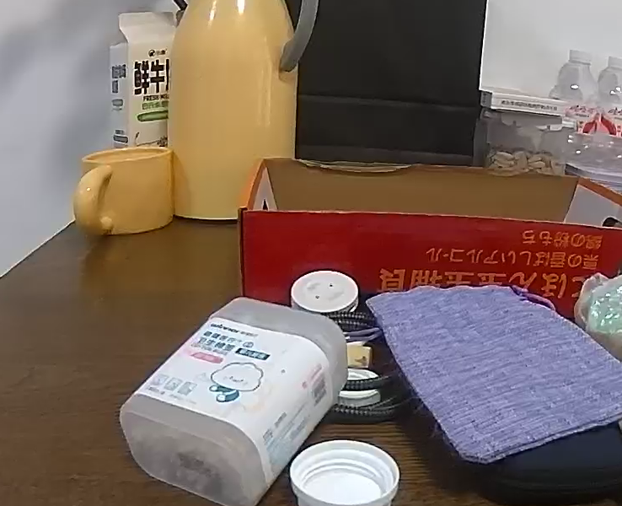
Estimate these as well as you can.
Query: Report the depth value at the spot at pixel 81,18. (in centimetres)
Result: ~85.7 cm
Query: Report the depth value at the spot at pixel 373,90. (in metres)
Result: ~0.771 m
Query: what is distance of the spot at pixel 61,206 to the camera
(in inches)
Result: ~36.7 in
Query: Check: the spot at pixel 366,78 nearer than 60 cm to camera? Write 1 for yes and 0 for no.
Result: 0
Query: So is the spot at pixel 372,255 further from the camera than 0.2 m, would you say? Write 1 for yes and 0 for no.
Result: 1
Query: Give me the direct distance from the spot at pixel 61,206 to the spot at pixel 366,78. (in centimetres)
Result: ~49.9 cm
